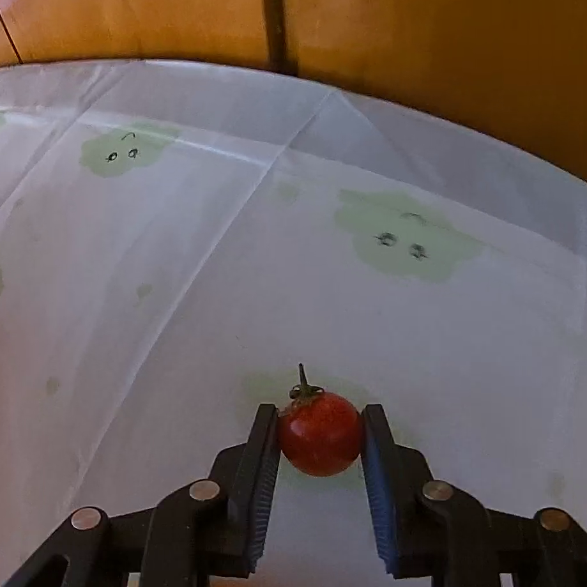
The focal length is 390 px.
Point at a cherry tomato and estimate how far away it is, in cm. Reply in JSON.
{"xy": [320, 433], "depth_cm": 10.3}
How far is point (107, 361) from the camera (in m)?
0.14
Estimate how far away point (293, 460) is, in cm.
10.7
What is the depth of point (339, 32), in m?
0.20
